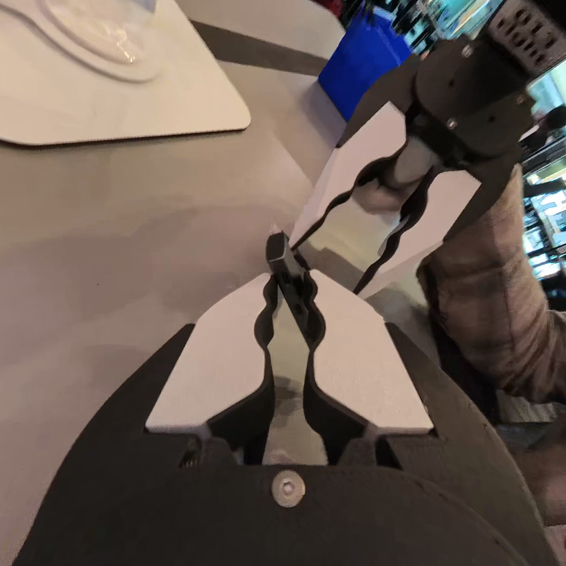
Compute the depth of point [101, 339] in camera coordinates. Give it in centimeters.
14.0cm.
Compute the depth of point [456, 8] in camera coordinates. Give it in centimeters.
503.0cm.
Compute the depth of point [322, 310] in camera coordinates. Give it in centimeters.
9.8cm.
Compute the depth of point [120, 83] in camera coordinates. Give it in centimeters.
20.8cm.
